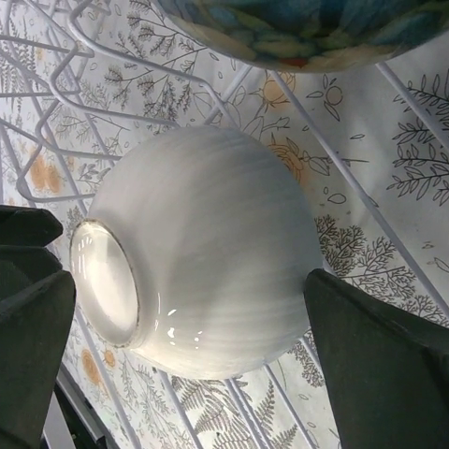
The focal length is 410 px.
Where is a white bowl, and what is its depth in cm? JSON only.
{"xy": [195, 256], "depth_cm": 13.9}
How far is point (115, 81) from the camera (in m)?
0.291
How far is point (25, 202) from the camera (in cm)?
48.9
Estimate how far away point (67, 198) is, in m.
0.383
